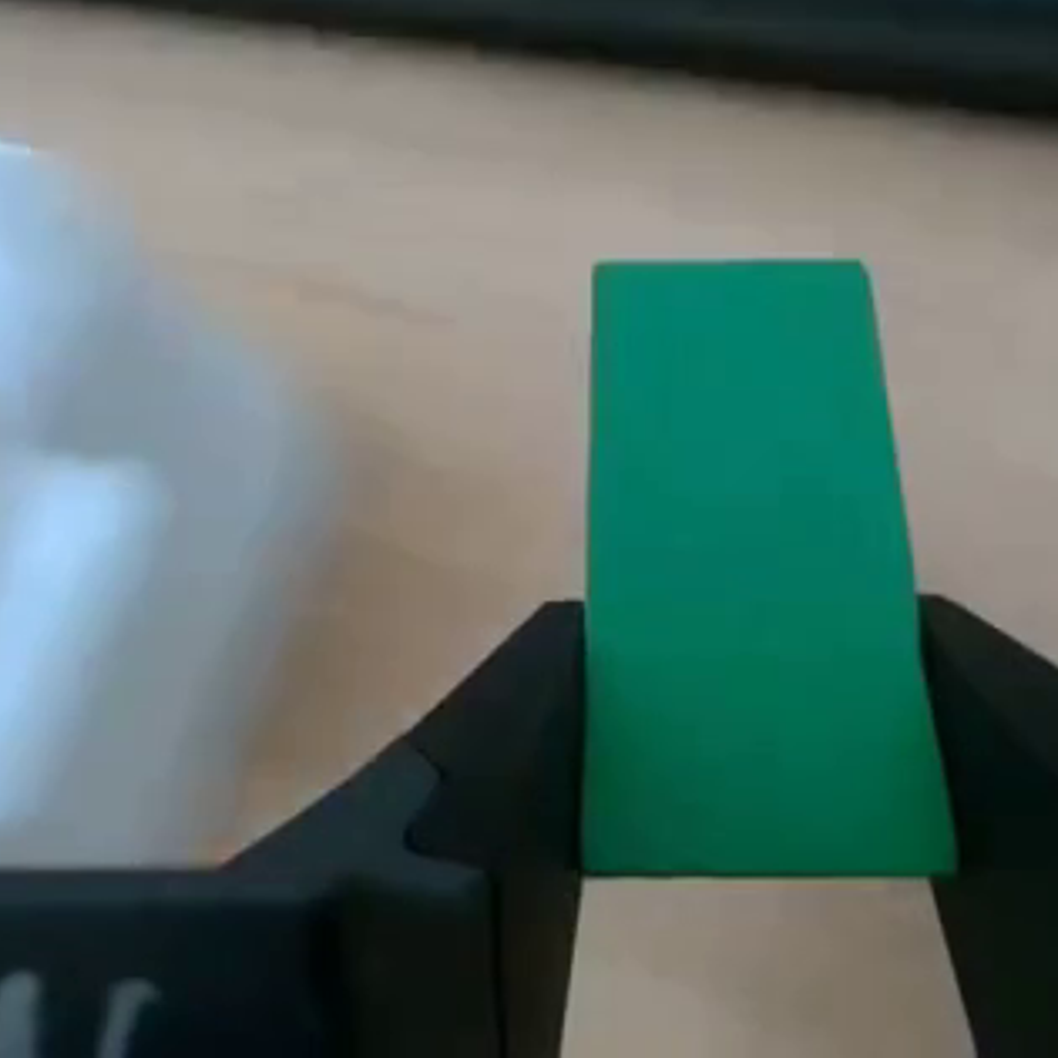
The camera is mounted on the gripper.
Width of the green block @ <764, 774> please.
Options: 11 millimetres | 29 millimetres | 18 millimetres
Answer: 29 millimetres
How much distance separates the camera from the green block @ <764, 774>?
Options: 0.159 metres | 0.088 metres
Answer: 0.088 metres
